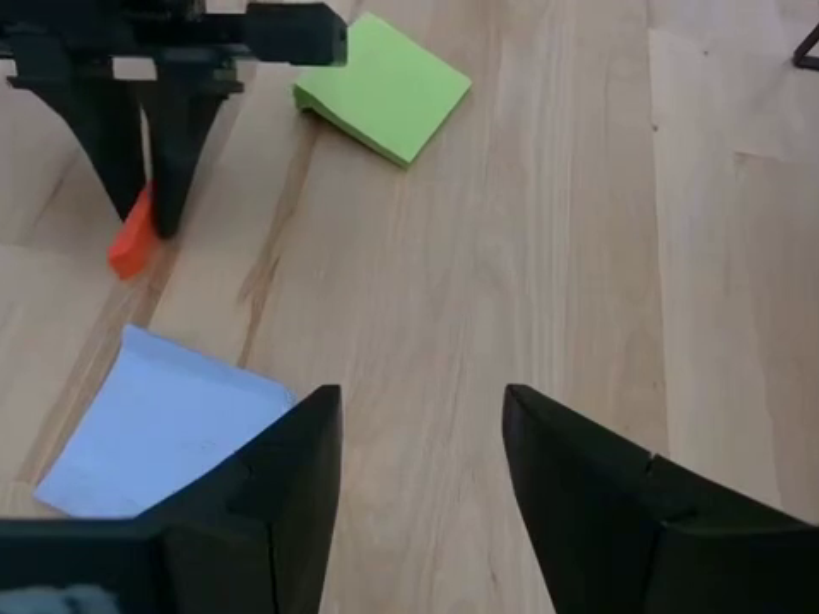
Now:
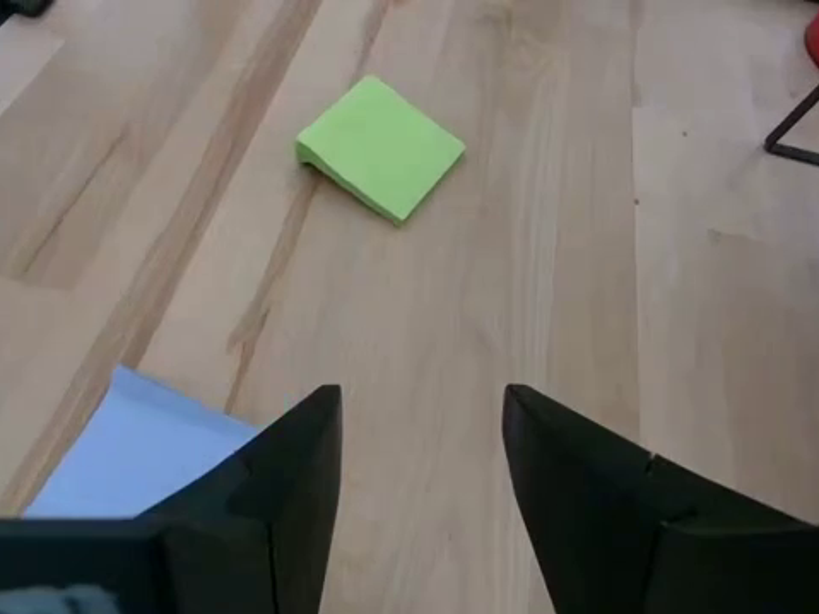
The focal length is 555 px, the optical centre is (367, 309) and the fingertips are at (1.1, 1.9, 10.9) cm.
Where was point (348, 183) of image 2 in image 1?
[351, 127]
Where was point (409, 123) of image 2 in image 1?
[411, 60]
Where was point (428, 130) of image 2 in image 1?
[431, 67]
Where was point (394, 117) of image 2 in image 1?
[394, 54]
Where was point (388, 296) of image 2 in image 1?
[398, 240]
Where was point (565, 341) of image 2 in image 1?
[583, 279]
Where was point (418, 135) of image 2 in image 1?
[421, 73]
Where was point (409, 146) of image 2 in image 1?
[412, 84]
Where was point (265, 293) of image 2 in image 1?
[273, 242]
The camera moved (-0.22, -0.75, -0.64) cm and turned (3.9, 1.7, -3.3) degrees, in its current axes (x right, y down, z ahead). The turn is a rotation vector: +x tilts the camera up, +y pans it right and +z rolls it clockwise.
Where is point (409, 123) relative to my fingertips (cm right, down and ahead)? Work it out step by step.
Same point in image 1: (411, 60)
Lens distortion: small
Corrected for the turn = (411, 60) rotated by (-3.9, -1.7, 3.3) degrees = (406, 107)
Parallax in y = 107 - 123 = -16 px
Pixels from centre = 107 - 309 = -202 px
Depth = (focal length * move down - pixels from centre * move ahead) / parallax = (555 * (-0.75) - (-202) * (-0.64)) / (-16) = (-416.25 - 129.28) / (-16) = -545.53 / (-16) = 34.1 cm
Right of the camera = (x - centre x) * depth / focal length = (409 - 367) * 34.1 / 555 = 2.6 cm
Down from the camera = (y - centre y) * depth / focal length = (123 - 309) * 34.1 / 555 = -11.4 cm
From the fingertips = (right, down, depth) - fingertips = (2.6, -11.4, 34.1) - (1.1, 1.9, 10.9) = (1.5, -13.3, 23.2) cm
Between the fingers? no
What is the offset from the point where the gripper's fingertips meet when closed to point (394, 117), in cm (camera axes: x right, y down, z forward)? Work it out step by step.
Same point in image 1: (394, 54)
Lens distortion: small
Corrected for the turn = (394, 54) rotated by (-3.9, -1.7, 3.3) degrees = (390, 100)
Parallax in y = 100 - 117 = -17 px
Pixels from centre = 100 - 309 = -209 px
Depth = (focal length * move down - pixels from centre * move ahead) / parallax = (555 * (-0.75) - (-209) * (-0.64)) / (-17) = (-416.25 - 133.76) / (-17) = -550.01 / (-17) = 32.4 cm
Right of the camera = (x - centre x) * depth / focal length = (394 - 367) * 32.4 / 555 = 1.6 cm
Down from the camera = (y - centre y) * depth / focal length = (117 - 309) * 32.4 / 555 = -11.2 cm
From the fingertips = (right, down, depth) - fingertips = (1.6, -11.2, 32.4) - (1.1, 1.9, 10.9) = (0.5, -13.1, 21.5) cm
Between the fingers? no
